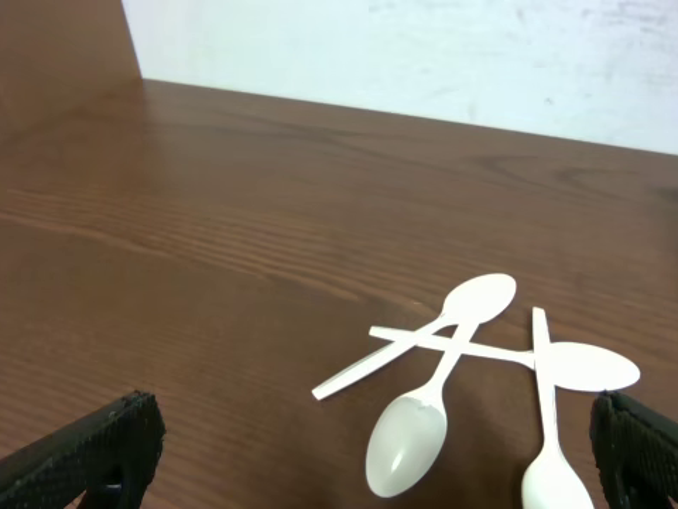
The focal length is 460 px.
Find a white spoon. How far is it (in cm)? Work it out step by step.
Position in the image: (411, 426)
Edges: (387, 407), (444, 436)
Size in the image = sqrt((444 - 387)^2 + (436 - 407)^2) = 64 px
Actual size: about 3.4 cm
Distance from the camera = focal length * actual size / size in the image = 460 * 3.4 / 64 = 24.4 cm
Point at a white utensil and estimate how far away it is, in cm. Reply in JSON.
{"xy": [476, 301], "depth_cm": 32.3}
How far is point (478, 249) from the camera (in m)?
0.391
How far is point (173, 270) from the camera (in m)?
0.357
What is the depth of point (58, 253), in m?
0.368
